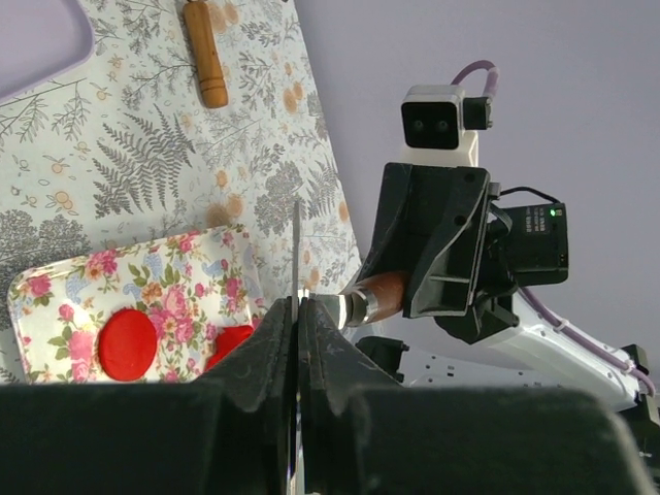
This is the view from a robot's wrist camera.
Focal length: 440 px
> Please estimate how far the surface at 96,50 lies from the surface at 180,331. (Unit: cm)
28.4 cm
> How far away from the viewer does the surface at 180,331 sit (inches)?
18.0 in
